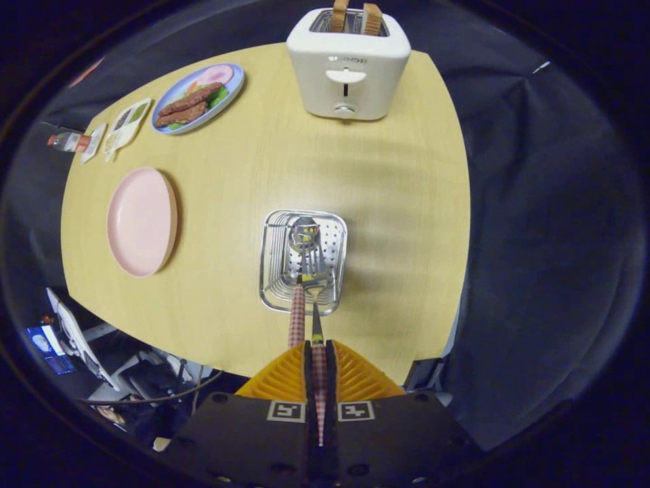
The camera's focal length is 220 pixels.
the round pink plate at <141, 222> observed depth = 29.4 cm
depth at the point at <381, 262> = 30.0 cm
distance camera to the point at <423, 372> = 28.2 cm
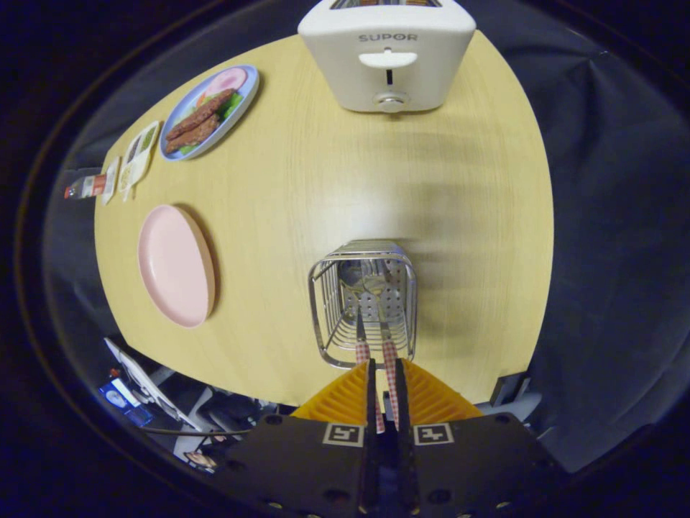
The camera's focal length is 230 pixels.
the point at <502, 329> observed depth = 25.4 cm
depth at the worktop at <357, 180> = 24.6 cm
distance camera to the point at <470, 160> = 21.7 cm
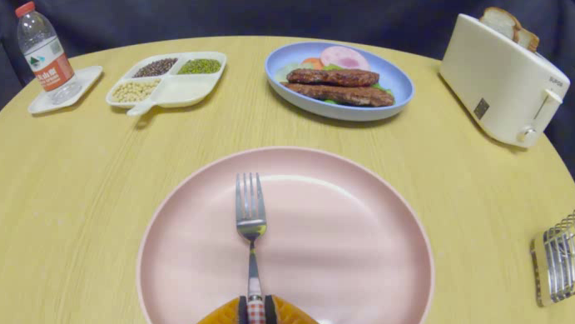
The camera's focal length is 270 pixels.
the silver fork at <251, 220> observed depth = 18.9 cm
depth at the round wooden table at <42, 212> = 18.5 cm
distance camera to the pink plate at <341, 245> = 18.9 cm
